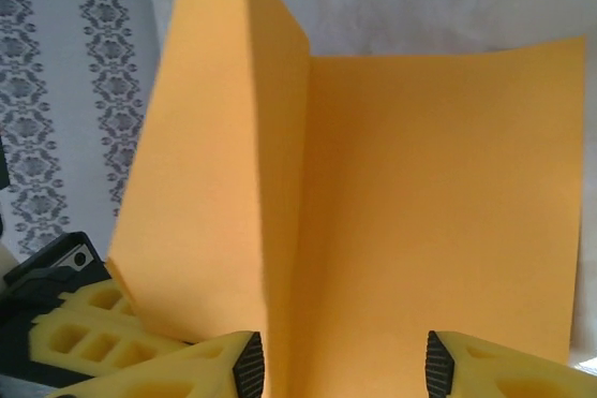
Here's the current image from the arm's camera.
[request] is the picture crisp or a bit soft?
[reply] it's a bit soft, with little fine detail showing.
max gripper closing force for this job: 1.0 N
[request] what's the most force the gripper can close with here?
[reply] 1.0 N
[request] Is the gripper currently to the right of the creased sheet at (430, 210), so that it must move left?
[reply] Nope
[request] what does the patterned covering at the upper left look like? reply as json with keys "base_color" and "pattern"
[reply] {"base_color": "white", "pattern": "dark grey ornate bands"}
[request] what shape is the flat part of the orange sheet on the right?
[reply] it's roughly rectangular.
